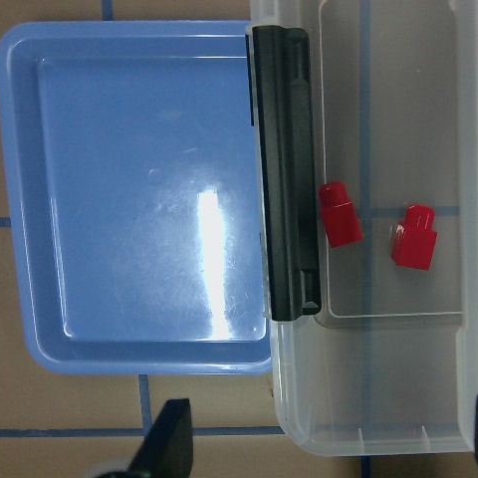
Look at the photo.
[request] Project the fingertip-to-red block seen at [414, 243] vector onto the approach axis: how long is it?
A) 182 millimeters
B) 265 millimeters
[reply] B) 265 millimeters
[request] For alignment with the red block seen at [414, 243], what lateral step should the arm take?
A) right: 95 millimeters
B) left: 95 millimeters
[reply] A) right: 95 millimeters
